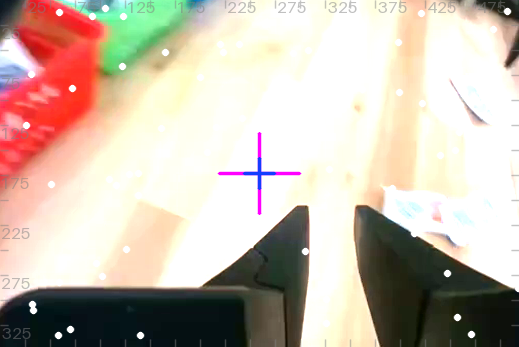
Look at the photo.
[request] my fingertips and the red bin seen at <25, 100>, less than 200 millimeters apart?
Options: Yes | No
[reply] Yes
